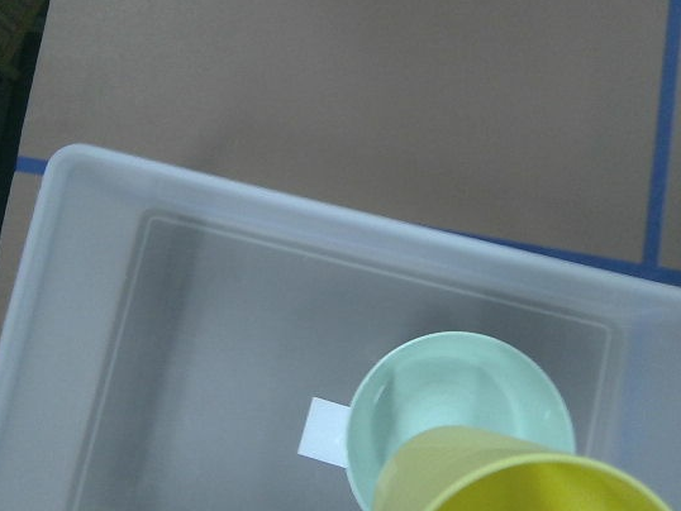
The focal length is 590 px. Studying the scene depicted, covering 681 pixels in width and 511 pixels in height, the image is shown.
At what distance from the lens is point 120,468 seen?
0.341 meters

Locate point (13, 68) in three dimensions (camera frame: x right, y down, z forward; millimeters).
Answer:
(-656, -374, 1178)

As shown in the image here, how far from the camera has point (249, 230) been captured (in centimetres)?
35.4

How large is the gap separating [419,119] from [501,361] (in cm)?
15.2

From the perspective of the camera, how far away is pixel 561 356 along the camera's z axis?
351mm

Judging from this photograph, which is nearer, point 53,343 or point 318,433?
point 53,343

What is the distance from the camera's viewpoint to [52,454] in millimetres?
319

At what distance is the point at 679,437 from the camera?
0.288 metres

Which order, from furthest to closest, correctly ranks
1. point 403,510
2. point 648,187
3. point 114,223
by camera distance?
1. point 648,187
2. point 114,223
3. point 403,510

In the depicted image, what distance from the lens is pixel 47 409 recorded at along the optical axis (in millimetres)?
300

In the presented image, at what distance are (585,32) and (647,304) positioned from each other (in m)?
0.184

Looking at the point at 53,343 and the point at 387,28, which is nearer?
the point at 53,343

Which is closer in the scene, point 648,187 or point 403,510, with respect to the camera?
point 403,510

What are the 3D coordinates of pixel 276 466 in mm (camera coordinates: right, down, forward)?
(-37, 123, 341)

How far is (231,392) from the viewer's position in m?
0.345

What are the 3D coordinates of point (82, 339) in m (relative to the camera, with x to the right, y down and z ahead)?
(-0.143, 0.047, 0.326)

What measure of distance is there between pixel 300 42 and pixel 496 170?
14.4cm

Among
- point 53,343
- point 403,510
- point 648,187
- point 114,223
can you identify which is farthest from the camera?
point 648,187

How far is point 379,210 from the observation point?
0.357 metres

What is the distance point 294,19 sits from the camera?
0.367 meters

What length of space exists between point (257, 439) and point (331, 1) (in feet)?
0.887

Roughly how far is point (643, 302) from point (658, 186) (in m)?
0.112

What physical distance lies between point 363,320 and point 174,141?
0.520 ft
